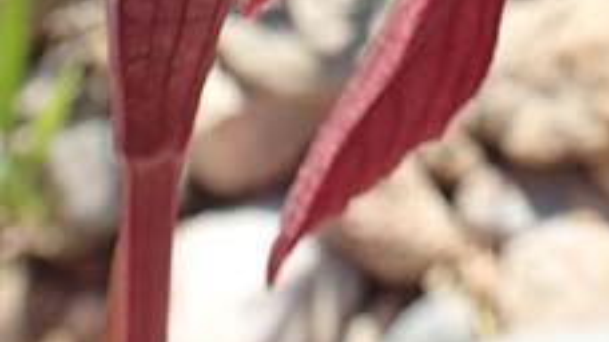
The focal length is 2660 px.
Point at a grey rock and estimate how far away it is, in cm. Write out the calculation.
Pixel: (84, 183)
Endpoints: (81, 124), (89, 244)
Size in pixels = sqrt((89 - 81)**2 + (244 - 124)**2) = 120 px
Actual size ~ 1.2 cm
Depth = focal length * actual size / size in pixels = 2660 * 1.2 / 120 = 26.6 cm
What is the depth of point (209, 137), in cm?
27.3
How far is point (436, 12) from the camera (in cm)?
18.8
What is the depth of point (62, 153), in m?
0.275
